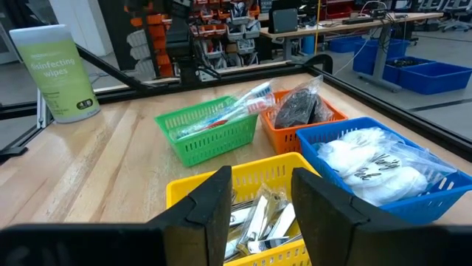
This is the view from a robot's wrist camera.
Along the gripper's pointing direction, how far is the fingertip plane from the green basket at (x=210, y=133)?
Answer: About 25.3 cm.
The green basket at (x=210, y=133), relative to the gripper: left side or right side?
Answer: Left.
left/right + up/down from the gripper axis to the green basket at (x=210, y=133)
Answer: Left: 5.1 cm and down: 7.3 cm.
